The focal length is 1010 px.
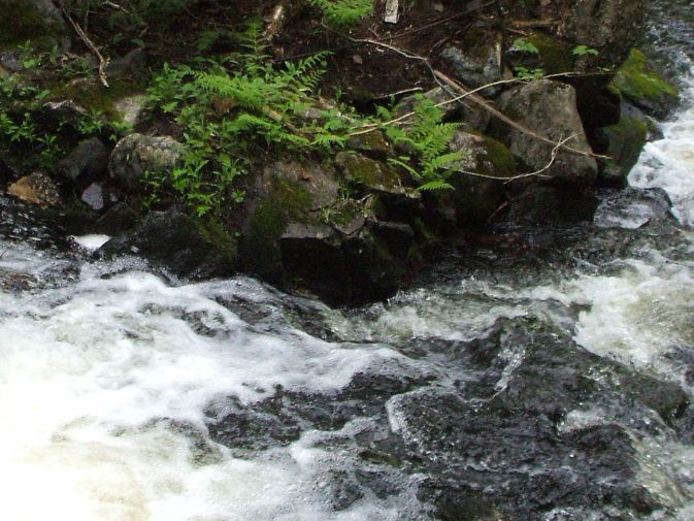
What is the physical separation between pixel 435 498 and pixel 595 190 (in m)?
4.60

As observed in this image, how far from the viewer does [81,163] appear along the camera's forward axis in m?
7.76

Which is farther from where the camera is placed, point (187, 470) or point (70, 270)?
point (70, 270)

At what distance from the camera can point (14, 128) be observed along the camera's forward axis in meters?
7.81

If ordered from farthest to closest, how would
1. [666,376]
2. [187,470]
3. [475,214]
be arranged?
[475,214], [666,376], [187,470]

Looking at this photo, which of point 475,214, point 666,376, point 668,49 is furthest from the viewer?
point 668,49

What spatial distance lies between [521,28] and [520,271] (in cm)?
313

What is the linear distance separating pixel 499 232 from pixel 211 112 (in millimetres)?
2528

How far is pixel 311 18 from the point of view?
957 centimetres

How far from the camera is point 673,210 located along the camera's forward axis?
30.1 feet

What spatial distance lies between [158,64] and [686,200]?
4.76 m

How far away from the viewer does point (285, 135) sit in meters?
7.44

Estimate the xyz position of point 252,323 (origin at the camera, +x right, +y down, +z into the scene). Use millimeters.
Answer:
(-653, 429, 6820)

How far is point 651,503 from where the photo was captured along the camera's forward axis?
18.7ft

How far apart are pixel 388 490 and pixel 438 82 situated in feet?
15.4

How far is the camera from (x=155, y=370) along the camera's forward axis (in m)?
6.10

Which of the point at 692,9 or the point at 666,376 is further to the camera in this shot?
the point at 692,9

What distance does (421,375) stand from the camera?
658 centimetres

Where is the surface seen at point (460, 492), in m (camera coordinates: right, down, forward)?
(0.59, 1.24, 5.53)

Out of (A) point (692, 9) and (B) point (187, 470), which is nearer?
(B) point (187, 470)

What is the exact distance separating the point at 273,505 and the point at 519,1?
6.98 metres

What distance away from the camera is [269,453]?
559cm

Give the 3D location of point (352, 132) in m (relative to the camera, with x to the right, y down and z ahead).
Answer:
(0.02, -0.95, 7.60)
